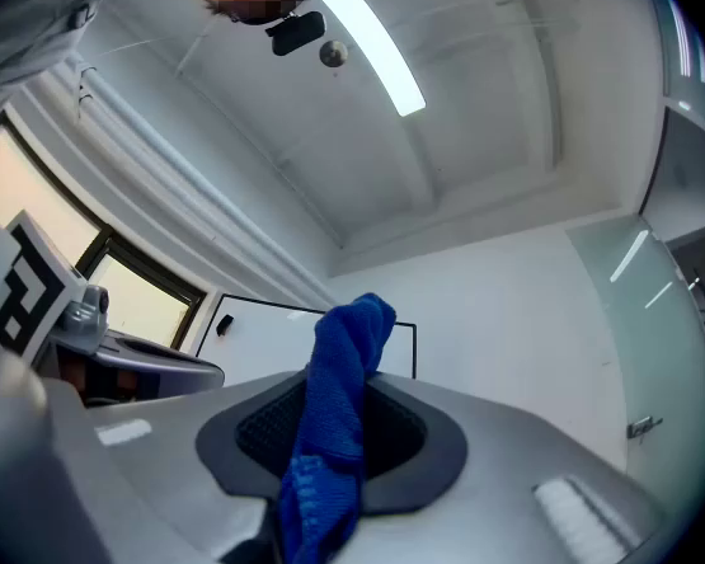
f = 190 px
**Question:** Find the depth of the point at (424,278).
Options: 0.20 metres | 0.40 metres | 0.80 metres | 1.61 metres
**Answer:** 1.61 metres

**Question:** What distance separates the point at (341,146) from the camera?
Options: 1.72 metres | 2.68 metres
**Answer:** 1.72 metres

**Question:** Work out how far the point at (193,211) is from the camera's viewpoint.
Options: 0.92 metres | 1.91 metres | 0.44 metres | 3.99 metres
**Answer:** 0.92 metres

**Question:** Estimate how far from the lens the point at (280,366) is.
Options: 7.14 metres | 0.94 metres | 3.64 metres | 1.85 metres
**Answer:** 0.94 metres

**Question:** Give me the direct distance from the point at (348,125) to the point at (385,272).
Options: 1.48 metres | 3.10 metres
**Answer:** 1.48 metres

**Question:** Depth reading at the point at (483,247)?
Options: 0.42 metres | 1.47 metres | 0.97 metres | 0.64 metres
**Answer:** 1.47 metres

